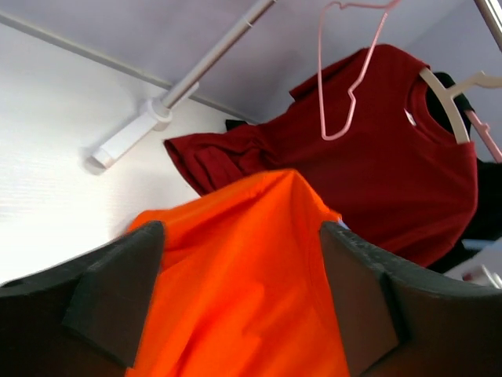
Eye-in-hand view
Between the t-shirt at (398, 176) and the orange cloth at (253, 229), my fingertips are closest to the orange cloth.
